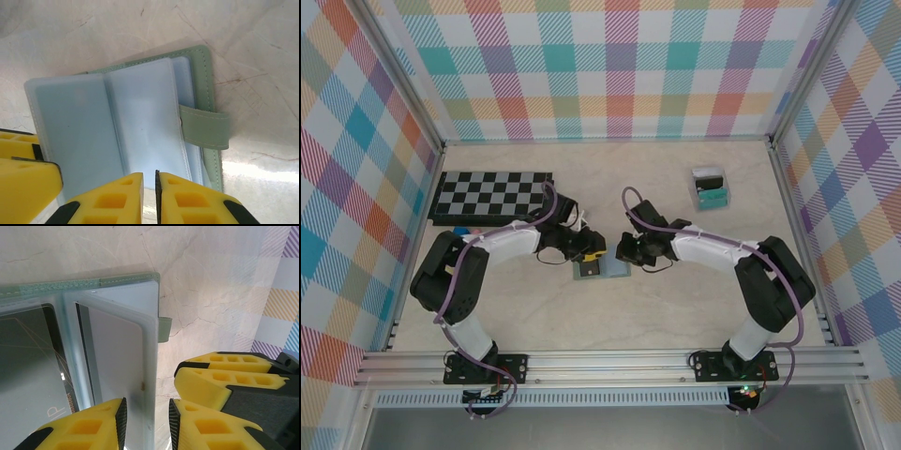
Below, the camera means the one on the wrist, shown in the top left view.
the tab clasp located at (205, 126) - width - 2.7 cm.
Distance (the tab clasp located at (205, 126), the sleeves located at (141, 116)) - 4.5 cm.
